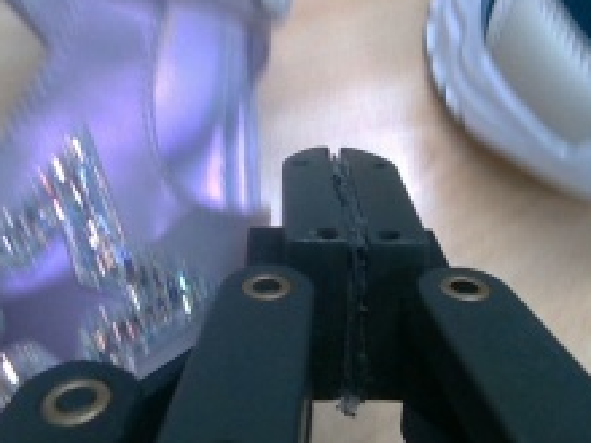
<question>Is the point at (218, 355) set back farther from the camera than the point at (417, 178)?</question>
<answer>nope</answer>
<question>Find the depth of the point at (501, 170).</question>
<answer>17.5 centimeters</answer>
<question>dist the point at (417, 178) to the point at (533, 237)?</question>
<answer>3.7 centimeters</answer>
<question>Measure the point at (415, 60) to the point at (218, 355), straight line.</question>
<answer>14.8 centimeters</answer>
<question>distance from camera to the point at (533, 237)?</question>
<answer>16.6 centimeters</answer>
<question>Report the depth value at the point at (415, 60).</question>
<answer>18.8 centimeters</answer>
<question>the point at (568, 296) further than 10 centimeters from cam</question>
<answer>yep</answer>
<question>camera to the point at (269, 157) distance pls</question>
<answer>16.0 centimeters</answer>
